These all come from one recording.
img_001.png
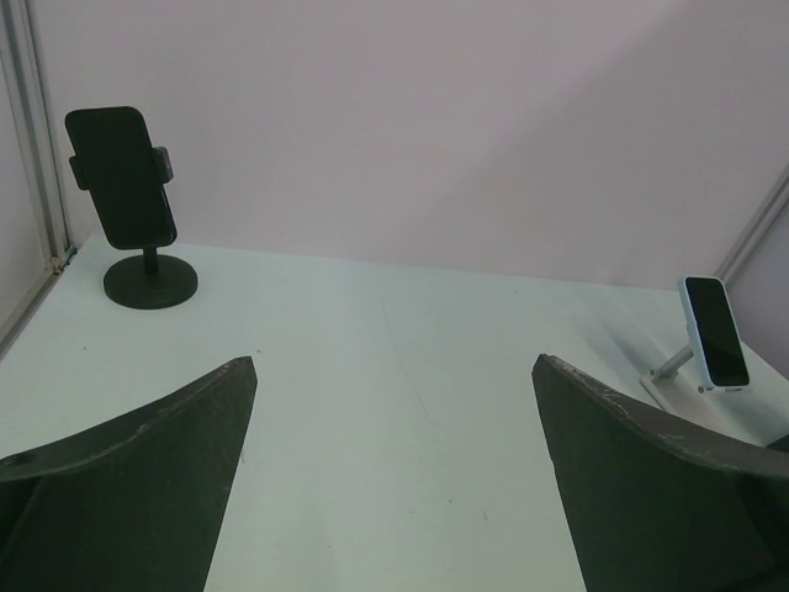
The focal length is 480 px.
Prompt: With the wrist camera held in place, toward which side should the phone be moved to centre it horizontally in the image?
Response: left

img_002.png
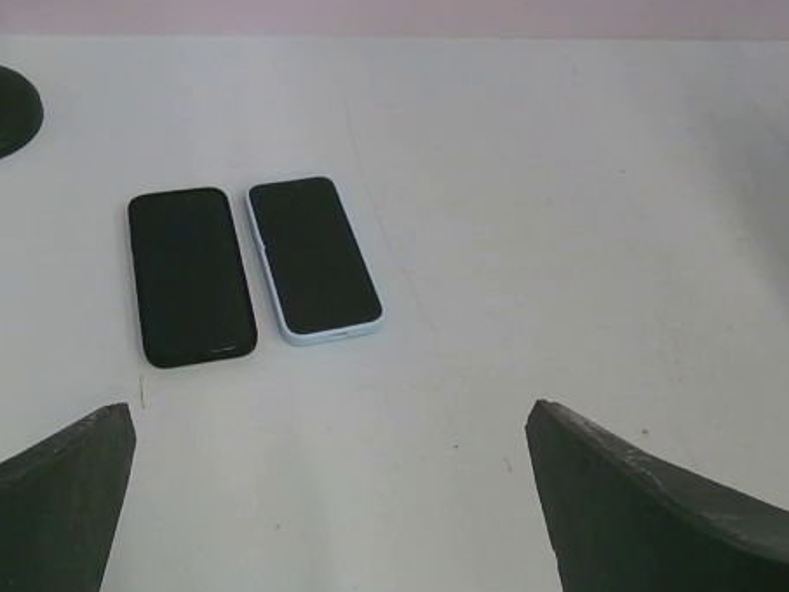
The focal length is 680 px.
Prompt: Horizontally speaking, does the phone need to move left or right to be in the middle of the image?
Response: right

